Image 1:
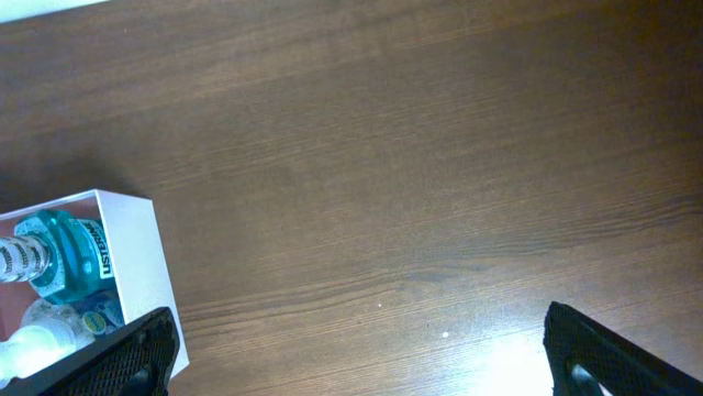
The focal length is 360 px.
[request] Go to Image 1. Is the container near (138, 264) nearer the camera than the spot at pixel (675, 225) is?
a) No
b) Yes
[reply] b)
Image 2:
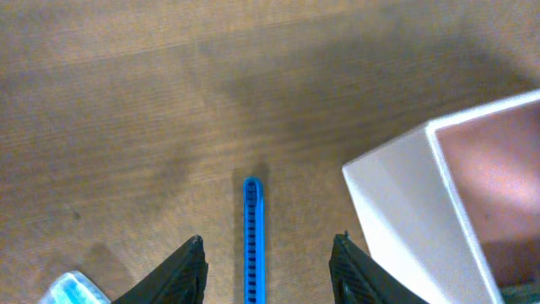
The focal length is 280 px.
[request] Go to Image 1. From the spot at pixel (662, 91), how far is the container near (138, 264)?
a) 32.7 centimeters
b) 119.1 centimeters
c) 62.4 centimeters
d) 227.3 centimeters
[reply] c)
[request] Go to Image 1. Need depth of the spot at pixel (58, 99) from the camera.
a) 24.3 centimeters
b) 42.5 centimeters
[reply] b)
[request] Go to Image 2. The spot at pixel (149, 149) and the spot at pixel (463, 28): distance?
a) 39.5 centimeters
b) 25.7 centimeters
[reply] b)
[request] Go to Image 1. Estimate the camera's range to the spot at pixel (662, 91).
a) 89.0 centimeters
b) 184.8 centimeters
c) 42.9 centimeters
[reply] c)
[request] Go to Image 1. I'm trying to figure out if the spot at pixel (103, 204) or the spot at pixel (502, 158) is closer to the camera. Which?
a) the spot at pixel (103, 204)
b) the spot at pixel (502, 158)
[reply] a)
